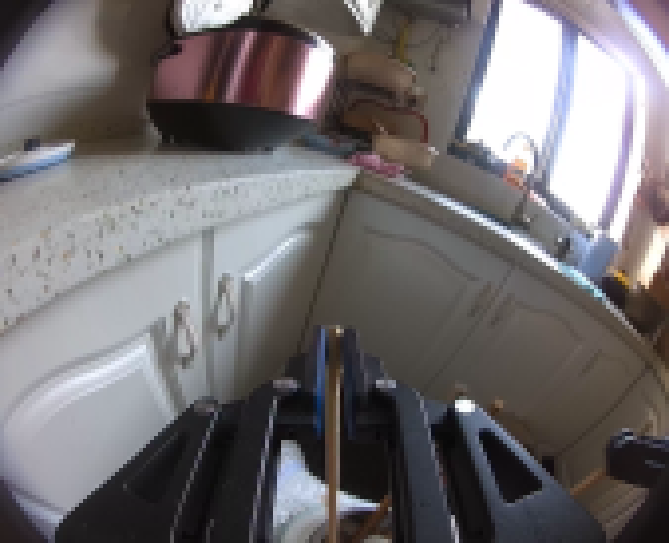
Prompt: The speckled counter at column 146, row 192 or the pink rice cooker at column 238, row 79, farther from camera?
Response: My answer is the pink rice cooker.

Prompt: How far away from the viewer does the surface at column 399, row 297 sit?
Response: Somewhere near 0.673m.

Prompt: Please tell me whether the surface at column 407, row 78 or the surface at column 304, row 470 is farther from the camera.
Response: The surface at column 407, row 78 is the more distant one.

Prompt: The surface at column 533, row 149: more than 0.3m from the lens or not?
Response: yep

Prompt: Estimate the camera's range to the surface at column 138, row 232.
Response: I'd estimate 0.134m.

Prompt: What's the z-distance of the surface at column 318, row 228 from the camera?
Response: The depth is 0.545m.

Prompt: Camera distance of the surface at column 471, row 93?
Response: Approximately 0.856m.

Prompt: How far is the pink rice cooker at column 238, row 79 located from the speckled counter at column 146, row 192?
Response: About 0.239m apart.

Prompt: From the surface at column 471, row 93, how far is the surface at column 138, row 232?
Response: Estimated: 1.348m.

